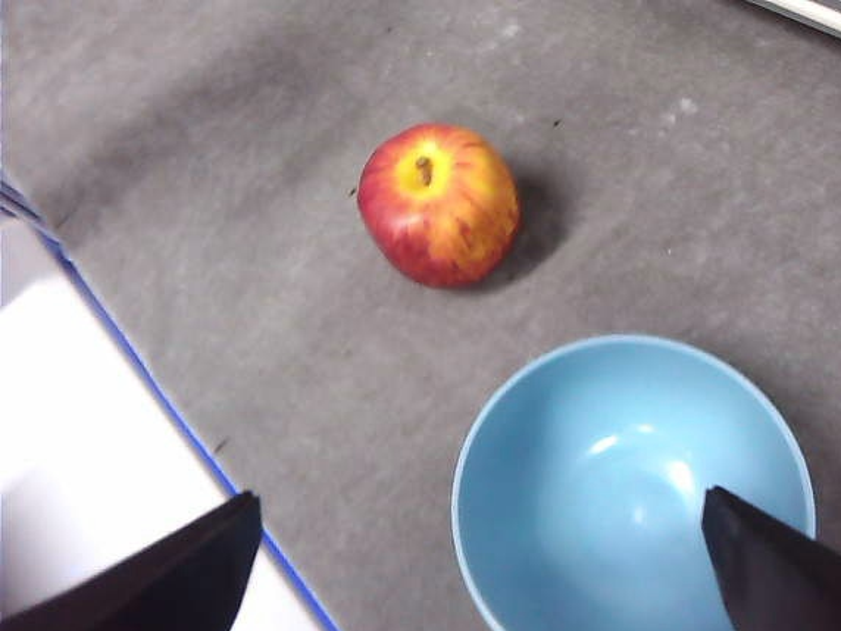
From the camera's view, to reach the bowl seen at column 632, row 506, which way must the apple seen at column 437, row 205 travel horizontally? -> Right.
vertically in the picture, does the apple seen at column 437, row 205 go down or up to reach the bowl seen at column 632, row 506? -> Down.
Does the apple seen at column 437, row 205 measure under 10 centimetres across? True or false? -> True.
